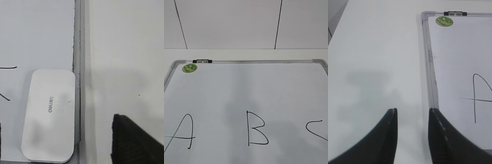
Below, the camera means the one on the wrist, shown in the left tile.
> what depth is the point at x=5, y=29 at
Measure in m.
0.413 m
> Estimate depth: the eraser at pixel x=49, y=115. Measure in m.
0.296 m
> Depth reading at the point at x=4, y=99 in m?
0.335 m
> is the point at x=70, y=28 nearer to camera compared to the point at x=2, y=121
no
> Range to the point at x=41, y=107 in m?
0.301 m
> Less than 0.2 m between the lens and the point at x=61, y=96?
no
